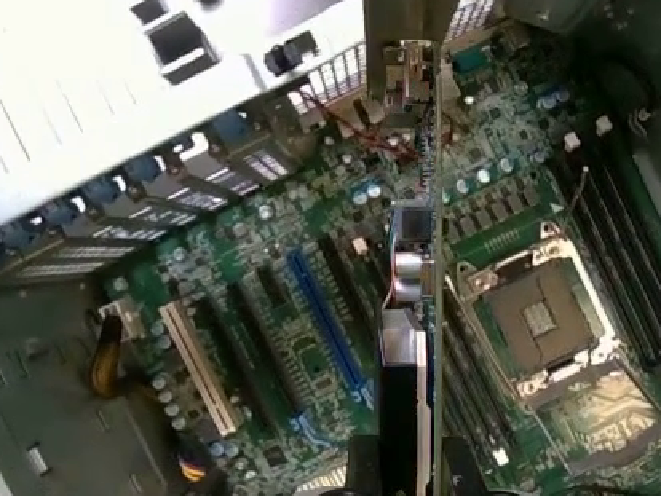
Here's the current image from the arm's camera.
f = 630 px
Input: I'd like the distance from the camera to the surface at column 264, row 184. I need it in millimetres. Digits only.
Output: 367
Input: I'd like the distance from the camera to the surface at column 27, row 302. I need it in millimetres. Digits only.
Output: 324
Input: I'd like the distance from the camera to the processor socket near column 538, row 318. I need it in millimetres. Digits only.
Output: 370
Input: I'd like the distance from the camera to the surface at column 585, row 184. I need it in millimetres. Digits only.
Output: 370
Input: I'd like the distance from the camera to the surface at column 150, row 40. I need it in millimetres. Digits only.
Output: 369
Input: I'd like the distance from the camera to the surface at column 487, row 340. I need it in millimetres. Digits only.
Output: 372
